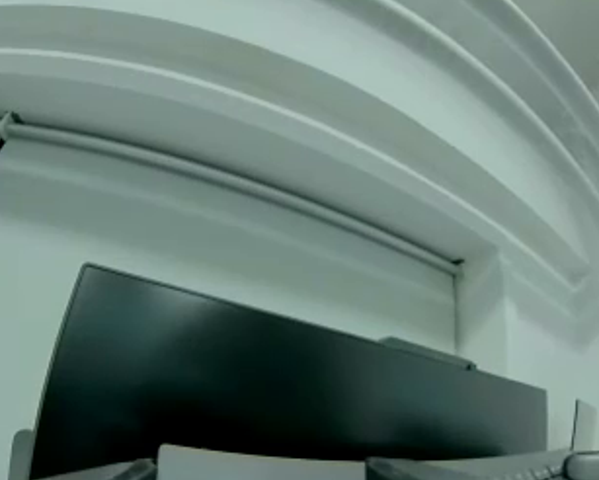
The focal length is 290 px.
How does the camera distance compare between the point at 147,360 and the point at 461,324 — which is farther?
the point at 461,324

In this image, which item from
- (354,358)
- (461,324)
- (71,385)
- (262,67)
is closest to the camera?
(71,385)

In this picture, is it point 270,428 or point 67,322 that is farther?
point 270,428

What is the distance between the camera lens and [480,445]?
0.221 metres

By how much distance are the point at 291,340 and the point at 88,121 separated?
97.3 centimetres

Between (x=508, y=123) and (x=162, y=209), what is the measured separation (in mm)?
1151

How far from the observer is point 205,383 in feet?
0.466

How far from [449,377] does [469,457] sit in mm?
82

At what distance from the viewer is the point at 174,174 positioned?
0.882 m

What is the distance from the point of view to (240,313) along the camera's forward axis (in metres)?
0.170

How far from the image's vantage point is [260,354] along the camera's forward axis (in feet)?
0.538

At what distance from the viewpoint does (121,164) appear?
82.6cm

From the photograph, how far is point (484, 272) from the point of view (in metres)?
1.091

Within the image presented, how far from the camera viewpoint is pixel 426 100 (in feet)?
3.108

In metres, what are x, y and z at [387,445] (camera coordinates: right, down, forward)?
(0.068, 0.143, 0.175)

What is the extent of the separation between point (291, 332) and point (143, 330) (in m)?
0.090

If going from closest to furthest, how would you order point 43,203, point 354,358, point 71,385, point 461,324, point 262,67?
point 71,385, point 354,358, point 43,203, point 262,67, point 461,324

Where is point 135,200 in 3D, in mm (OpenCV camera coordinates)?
(-464, -133, 793)

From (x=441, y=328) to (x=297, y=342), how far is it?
109.2cm

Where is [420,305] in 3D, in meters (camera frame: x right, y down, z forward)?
(0.462, 0.231, 1.074)

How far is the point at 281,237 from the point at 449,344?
0.777 m

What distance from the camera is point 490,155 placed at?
3.479ft
